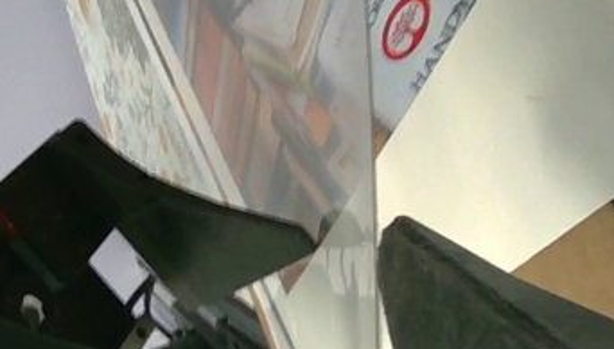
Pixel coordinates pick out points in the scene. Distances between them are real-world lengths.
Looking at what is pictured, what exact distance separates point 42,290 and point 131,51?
0.27 m

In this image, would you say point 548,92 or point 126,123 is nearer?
point 548,92

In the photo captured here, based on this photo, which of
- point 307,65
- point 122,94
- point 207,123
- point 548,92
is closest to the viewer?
point 548,92

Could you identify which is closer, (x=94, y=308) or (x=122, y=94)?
(x=94, y=308)

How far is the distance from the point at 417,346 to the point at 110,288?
0.23m

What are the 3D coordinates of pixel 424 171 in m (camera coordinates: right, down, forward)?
(0.031, -0.001, 0.224)

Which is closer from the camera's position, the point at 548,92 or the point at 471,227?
the point at 548,92

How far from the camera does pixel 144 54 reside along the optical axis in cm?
50.7

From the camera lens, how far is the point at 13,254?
0.999 ft

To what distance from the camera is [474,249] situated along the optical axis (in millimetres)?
216

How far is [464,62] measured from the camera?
191 mm

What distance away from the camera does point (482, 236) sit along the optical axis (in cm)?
21.0

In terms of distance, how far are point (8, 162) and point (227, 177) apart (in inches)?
19.08

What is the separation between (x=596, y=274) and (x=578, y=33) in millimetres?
52

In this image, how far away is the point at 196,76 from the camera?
1.313 ft

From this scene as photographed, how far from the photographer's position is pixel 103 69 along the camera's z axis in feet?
2.25

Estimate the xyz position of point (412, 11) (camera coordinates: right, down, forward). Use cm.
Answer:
(2.6, -4.1, 20.3)

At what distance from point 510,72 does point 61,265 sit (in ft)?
0.68

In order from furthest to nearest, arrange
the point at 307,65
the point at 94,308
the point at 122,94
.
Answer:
the point at 122,94, the point at 94,308, the point at 307,65

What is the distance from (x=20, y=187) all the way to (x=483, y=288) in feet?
0.82

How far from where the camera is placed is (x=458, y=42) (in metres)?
0.19

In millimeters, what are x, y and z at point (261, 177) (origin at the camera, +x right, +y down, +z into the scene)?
(-22, 1, 358)

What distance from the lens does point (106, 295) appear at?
1.099 ft
